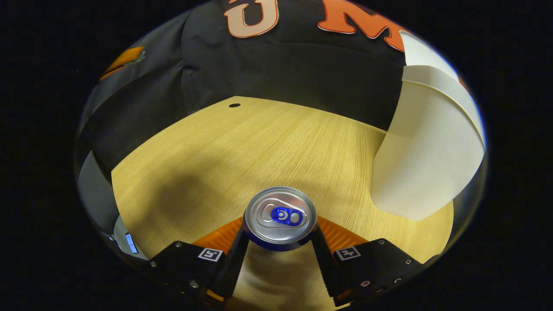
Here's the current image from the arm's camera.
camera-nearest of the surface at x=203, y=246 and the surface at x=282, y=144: the surface at x=203, y=246
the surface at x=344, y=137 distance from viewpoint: 35.5 centimeters
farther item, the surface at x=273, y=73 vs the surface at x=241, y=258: the surface at x=273, y=73
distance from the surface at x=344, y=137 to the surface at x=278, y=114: 23.2 centimeters
